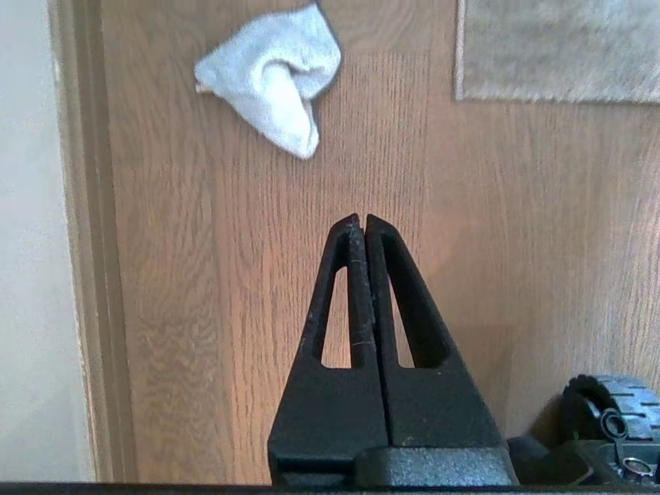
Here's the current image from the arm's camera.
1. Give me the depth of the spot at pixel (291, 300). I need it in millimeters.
563 millimetres.
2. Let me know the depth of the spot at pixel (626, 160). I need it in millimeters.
538 millimetres.
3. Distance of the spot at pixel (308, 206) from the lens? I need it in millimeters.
542 millimetres.
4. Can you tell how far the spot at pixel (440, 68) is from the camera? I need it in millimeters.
513 millimetres.
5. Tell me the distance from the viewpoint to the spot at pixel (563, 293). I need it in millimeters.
568 millimetres.
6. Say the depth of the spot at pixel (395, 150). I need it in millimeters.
531 millimetres.
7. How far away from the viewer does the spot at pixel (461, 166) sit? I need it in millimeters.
536 millimetres.
